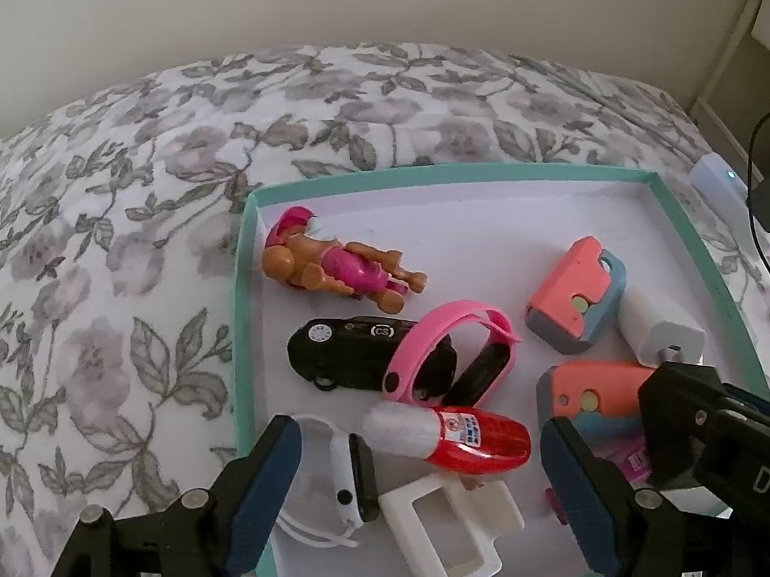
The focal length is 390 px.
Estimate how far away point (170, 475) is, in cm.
15.3
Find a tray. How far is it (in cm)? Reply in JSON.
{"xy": [488, 229], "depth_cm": 22.9}
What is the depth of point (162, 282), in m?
0.200
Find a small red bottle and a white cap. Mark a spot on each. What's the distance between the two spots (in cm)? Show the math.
Small red bottle: pixel (463, 440), depth ~ 13.3 cm
White cap: pixel (400, 428), depth ~ 12.7 cm
Offset across the image ~ 2.3 cm
Depth offset = 13.3 - 12.7 = 0.6 cm
Straight-line distance = sqrt(offset across the image**2 + depth offset**2) = sqrt(2.3**2 + 0.6**2) = 2.4 cm
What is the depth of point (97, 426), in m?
0.156
